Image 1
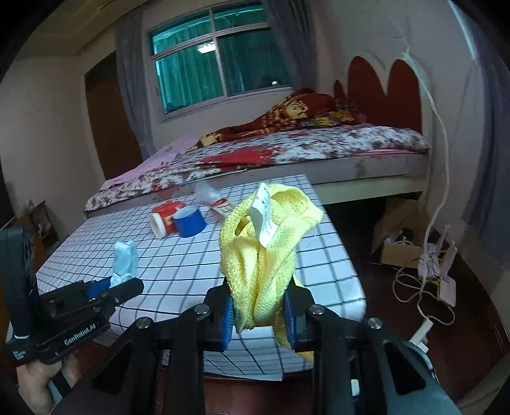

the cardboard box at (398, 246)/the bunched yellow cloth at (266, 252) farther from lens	The cardboard box
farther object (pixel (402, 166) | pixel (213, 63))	Pixel (213, 63)
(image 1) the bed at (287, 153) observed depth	71 cm
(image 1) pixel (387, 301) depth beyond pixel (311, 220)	48 cm
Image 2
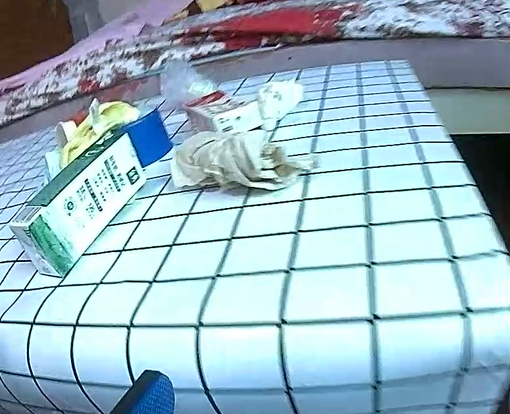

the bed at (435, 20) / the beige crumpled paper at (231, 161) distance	53 cm
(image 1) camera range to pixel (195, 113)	193 cm
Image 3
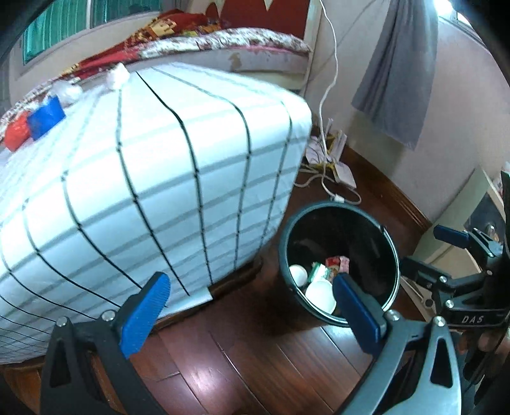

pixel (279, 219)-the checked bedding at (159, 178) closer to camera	The checked bedding at (159, 178)
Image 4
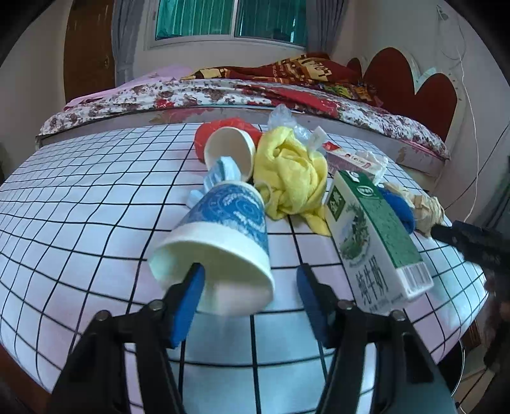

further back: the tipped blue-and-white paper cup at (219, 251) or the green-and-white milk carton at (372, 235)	The green-and-white milk carton
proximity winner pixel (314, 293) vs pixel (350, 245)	Pixel (314, 293)
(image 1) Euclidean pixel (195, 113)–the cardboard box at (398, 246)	225 cm
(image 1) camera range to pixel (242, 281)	10 cm
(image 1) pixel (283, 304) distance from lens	10 cm
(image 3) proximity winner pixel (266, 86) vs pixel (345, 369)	Pixel (266, 86)
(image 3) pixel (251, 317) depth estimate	43 cm
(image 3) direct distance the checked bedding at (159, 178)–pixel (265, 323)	43 cm
